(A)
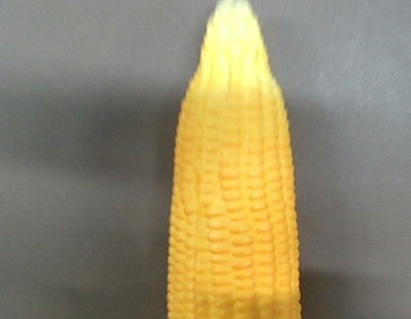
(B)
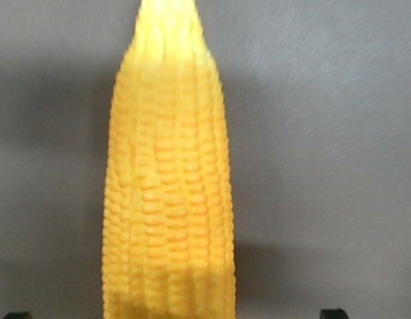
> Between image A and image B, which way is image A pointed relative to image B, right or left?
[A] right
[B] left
B
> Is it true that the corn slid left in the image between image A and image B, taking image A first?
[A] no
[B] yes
B
